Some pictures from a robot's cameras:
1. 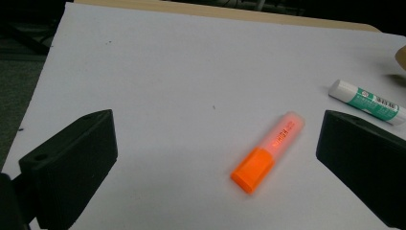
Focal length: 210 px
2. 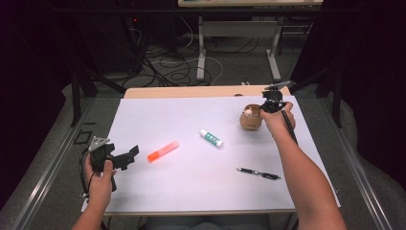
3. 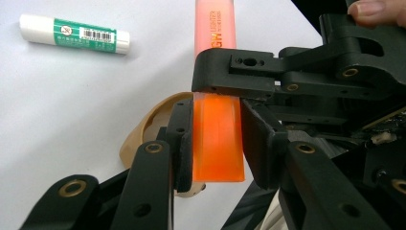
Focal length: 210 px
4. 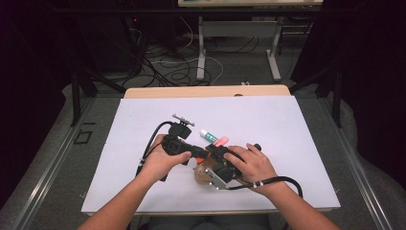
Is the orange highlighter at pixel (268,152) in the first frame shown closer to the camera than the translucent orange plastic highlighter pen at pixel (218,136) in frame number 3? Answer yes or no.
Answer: No.
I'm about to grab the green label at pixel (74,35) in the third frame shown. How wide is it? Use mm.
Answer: 23 millimeters.
